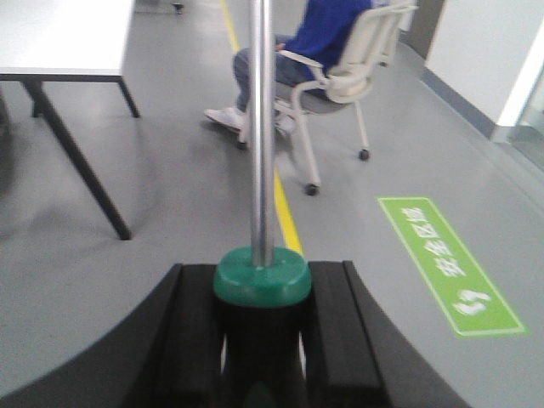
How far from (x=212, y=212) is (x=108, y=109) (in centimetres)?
102.2

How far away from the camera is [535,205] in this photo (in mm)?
2070

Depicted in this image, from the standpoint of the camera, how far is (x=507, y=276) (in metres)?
1.651

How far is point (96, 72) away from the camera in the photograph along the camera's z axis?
3.606 feet

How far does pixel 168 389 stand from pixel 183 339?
1.3 cm

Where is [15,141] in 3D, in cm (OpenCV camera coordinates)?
(-117.5, -21.0, 200.6)

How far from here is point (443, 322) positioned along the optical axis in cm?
144.2

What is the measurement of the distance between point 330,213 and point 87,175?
990 mm

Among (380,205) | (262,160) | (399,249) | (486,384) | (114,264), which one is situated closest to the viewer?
(262,160)

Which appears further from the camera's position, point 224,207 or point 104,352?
point 224,207

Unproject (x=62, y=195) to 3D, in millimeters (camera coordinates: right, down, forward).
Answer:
(-823, 39, 1733)

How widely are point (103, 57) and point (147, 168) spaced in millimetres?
801

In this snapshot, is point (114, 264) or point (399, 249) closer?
point (114, 264)

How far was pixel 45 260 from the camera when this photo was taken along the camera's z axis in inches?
57.41

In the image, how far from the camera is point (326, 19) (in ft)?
5.016

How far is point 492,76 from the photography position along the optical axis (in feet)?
8.247

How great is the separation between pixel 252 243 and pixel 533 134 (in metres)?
2.853

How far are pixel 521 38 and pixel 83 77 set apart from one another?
2293mm

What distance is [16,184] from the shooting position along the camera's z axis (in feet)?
5.783

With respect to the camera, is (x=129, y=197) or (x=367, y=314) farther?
(x=129, y=197)

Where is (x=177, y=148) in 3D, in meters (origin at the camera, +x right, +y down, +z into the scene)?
(-0.424, -0.186, 2.085)

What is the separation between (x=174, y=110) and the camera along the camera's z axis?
2.387 m

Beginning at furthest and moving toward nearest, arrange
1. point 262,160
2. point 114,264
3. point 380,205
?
point 380,205, point 114,264, point 262,160
